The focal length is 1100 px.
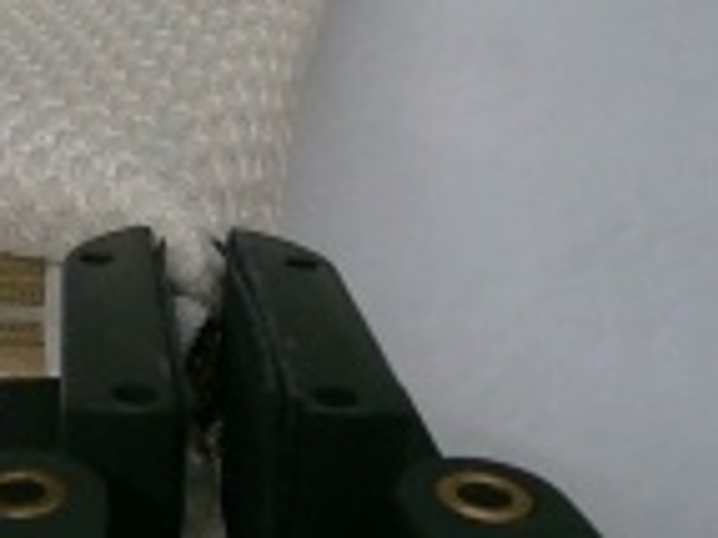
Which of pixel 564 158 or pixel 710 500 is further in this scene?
pixel 564 158

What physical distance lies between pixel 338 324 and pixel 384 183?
0.09m

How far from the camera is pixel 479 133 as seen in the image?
187mm

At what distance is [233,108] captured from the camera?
13.1 centimetres

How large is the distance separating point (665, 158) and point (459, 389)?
0.177ft

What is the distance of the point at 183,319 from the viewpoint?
3.97 inches

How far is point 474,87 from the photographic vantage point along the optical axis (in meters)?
0.19

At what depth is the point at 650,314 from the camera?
0.560 ft

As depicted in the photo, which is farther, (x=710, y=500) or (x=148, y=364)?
(x=710, y=500)

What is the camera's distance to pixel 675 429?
16.1 cm

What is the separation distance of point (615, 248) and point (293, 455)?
110 millimetres

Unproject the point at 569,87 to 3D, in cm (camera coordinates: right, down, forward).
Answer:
(3.3, -3.0, 19.4)

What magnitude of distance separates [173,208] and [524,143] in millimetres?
89

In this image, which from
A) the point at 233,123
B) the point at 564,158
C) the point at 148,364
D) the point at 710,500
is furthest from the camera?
the point at 564,158

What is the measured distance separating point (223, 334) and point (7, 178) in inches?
1.31

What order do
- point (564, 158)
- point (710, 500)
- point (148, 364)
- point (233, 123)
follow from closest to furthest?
1. point (148, 364)
2. point (233, 123)
3. point (710, 500)
4. point (564, 158)

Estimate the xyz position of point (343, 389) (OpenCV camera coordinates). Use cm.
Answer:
(-0.1, 0.9, 7.9)

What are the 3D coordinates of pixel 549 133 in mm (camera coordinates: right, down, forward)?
(29, -22, 188)

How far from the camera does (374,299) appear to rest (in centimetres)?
16.9

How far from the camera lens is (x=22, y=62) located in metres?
0.14

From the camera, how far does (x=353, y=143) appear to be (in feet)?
0.60

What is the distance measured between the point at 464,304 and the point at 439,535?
0.10m

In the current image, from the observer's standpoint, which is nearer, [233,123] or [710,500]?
[233,123]
